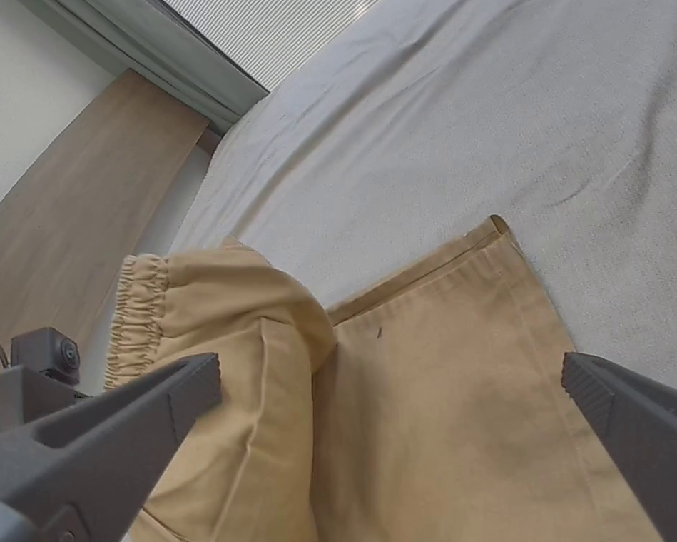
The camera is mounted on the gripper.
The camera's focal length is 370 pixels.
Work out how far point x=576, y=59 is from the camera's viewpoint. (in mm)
It's about 255 millimetres away.
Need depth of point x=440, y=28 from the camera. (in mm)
That's 484 millimetres.
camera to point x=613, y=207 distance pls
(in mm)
193 millimetres or so.
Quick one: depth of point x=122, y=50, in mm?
1109 millimetres or so.
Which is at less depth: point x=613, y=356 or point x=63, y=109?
Point x=613, y=356 is closer.
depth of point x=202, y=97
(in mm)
1275 millimetres from the camera.
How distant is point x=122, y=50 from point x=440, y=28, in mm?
Close to 1226 millimetres.
